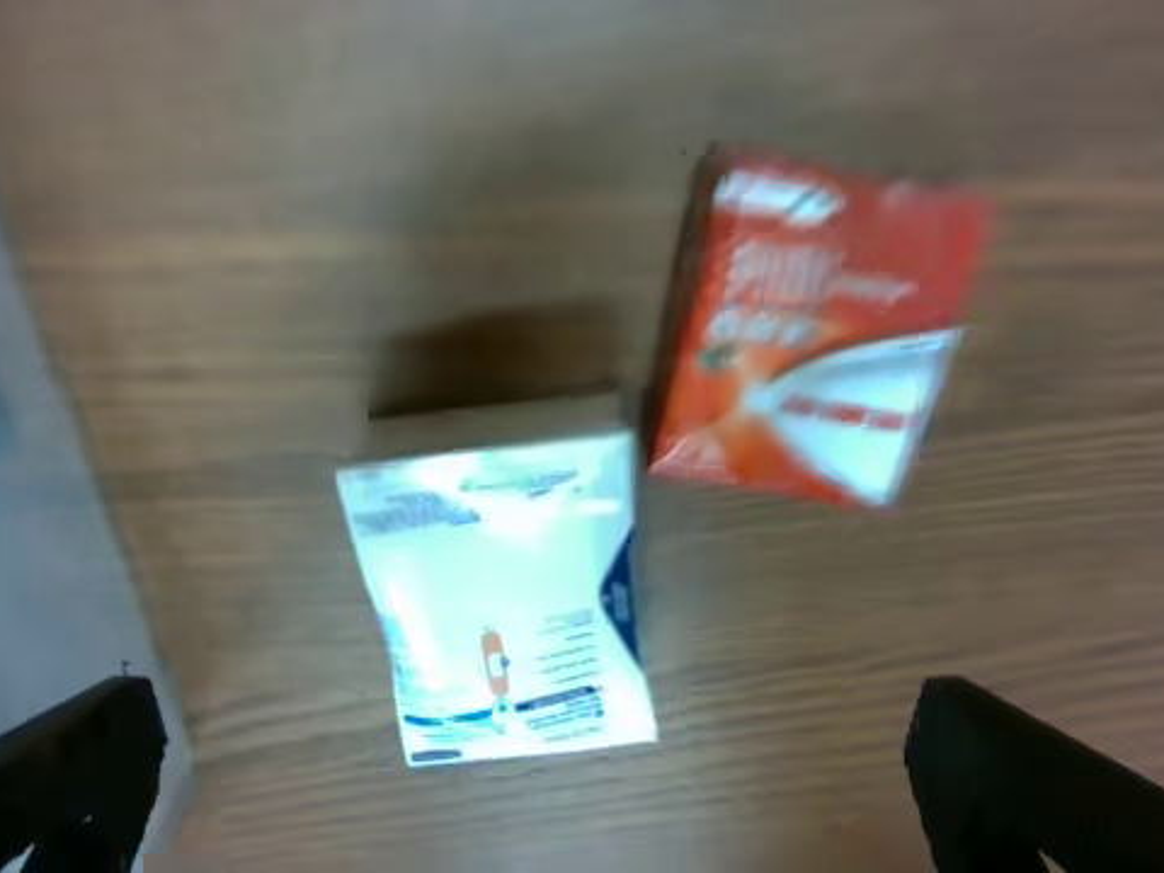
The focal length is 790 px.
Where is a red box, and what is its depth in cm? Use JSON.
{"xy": [830, 255], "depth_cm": 19.5}
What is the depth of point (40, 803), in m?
0.07
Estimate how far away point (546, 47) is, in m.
0.20
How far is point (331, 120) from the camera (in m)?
0.21
